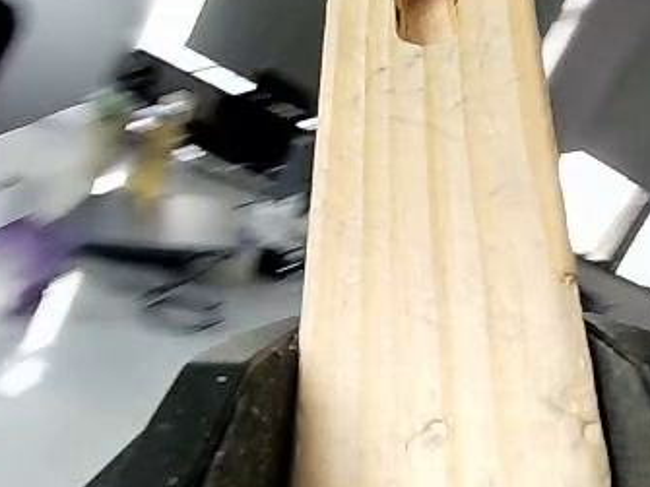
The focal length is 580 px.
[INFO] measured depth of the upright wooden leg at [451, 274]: 8.3 cm
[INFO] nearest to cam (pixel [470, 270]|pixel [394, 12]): pixel [470, 270]
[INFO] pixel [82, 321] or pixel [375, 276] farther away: pixel [82, 321]
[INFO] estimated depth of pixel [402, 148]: 9.6 cm
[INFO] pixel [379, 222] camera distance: 9.1 cm
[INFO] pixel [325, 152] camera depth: 10.1 cm
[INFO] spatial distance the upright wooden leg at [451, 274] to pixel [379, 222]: 1.5 cm
